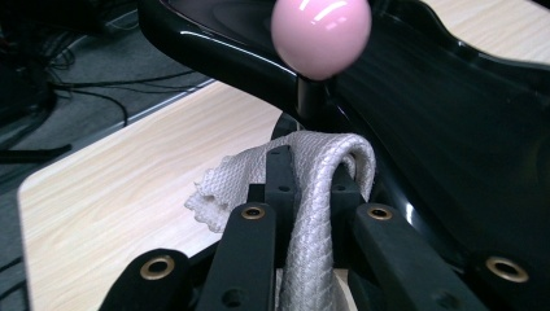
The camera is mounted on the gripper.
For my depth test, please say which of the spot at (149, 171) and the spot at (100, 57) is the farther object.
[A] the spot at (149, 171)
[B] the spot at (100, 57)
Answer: B
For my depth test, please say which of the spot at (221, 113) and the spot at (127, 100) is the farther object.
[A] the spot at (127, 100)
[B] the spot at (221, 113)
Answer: A
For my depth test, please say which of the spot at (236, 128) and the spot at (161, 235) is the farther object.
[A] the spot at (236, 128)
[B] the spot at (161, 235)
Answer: A
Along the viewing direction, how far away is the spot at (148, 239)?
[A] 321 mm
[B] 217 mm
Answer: A
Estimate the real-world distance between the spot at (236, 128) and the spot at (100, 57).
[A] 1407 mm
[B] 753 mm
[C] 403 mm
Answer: A
